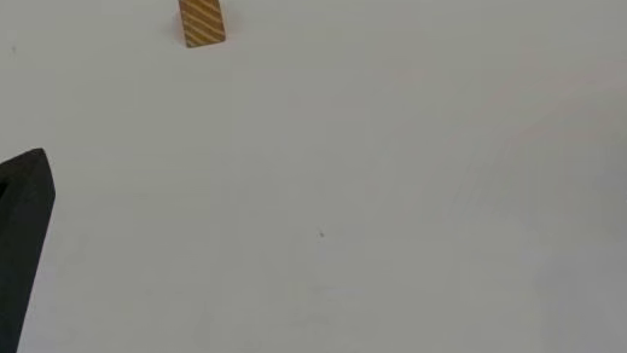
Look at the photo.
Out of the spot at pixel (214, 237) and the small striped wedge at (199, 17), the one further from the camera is the small striped wedge at (199, 17).
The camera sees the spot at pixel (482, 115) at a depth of 17 in.
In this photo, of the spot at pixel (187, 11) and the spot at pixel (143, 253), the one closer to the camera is the spot at pixel (143, 253).
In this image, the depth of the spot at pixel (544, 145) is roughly 16 in.
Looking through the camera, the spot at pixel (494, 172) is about 15 in away.
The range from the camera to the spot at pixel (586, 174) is 15 in.
